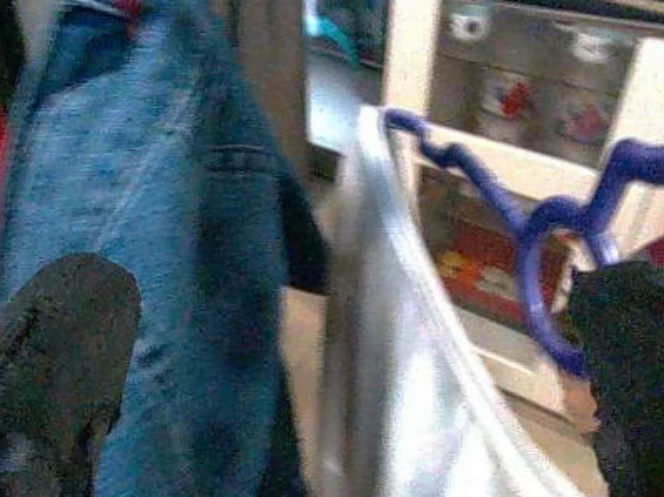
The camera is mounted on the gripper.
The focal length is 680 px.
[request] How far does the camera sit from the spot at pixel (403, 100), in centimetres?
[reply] About 92.3cm
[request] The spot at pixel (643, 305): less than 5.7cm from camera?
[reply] No
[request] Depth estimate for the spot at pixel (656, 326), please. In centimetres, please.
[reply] About 8.5cm
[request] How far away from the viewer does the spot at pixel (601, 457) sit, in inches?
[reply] About 3.7in
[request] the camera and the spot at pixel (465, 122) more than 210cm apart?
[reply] No
